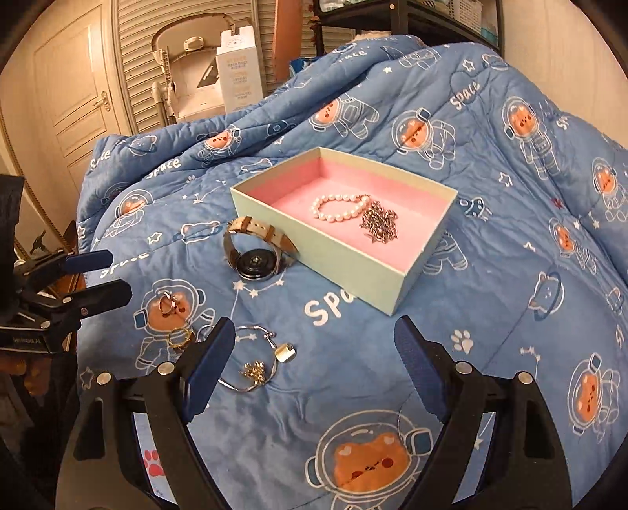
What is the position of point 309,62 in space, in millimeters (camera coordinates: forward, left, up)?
(482, 12, 492)

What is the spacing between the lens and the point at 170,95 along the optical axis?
0.901m

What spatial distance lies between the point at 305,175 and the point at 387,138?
14.5cm

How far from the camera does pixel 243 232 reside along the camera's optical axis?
191 millimetres

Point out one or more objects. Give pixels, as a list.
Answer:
- tangled chain (379, 224)
- pink-lined box (275, 204)
- pearl bracelet (340, 208)

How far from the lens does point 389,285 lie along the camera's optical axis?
15.9 centimetres

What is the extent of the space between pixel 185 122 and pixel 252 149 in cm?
15.2

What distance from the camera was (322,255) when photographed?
0.194m

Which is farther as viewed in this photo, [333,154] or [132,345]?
[333,154]

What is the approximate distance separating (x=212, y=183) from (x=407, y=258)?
301 mm

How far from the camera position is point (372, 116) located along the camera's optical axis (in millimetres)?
326

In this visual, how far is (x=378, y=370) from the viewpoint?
0.489 feet

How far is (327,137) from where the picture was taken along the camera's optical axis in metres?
0.367

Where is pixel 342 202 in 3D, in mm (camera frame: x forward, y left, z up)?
(296, -36, 63)

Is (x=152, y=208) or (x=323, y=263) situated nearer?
(x=323, y=263)

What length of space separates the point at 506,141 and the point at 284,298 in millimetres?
397

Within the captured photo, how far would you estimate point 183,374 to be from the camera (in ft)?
0.215

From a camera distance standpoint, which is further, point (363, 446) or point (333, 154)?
point (333, 154)
